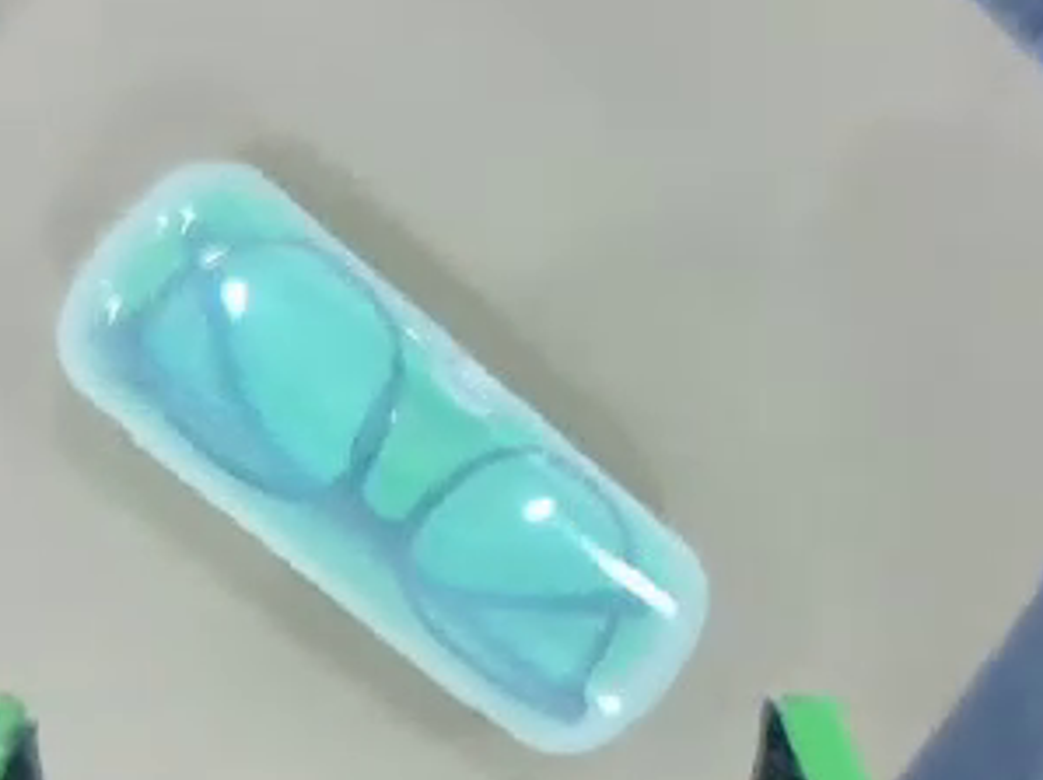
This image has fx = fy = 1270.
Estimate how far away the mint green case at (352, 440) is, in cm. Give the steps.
Real size ≈ 16.0 cm
Endpoints: (112, 232), (654, 702)
Size in pixels = √((654 − 112)² + (702 − 232)²) = 717 px
Depth = focal length × real size / size in pixels = 1270 × 16.0 / 717 = 28.3 cm
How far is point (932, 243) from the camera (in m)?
0.317
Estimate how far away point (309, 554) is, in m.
0.276
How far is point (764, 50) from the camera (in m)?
0.301
